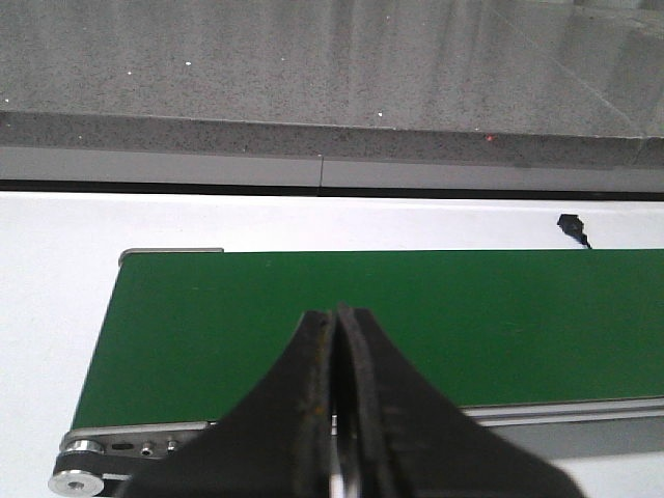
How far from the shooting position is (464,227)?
23.21 inches

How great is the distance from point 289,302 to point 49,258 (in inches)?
10.32

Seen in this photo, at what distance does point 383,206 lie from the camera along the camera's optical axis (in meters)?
0.609

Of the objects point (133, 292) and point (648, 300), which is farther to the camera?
point (648, 300)

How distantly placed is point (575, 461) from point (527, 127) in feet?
1.196

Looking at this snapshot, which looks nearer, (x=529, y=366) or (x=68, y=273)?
(x=529, y=366)

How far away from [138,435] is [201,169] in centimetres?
34.8

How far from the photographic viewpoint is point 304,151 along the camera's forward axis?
57.4cm

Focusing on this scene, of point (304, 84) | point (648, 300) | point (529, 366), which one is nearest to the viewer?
point (529, 366)

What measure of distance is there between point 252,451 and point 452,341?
31.9 centimetres

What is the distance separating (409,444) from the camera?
6.5 centimetres

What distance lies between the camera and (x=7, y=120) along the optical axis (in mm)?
520

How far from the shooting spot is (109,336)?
13.40 inches

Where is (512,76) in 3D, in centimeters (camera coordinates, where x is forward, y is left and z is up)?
(72.7, -25.4, 21.2)

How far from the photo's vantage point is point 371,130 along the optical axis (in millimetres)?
561

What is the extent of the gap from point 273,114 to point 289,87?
0.080 metres

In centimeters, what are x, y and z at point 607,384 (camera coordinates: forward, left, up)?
(34.4, -18.4, -10.6)

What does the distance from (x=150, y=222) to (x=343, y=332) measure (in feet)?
1.567

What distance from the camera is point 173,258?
404mm

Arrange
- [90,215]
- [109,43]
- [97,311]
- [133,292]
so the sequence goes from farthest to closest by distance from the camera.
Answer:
[109,43] → [90,215] → [97,311] → [133,292]

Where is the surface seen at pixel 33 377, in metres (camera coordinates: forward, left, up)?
(0.386, 0.225, -0.114)

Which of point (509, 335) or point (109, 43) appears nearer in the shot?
point (509, 335)

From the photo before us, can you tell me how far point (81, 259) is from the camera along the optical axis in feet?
1.608
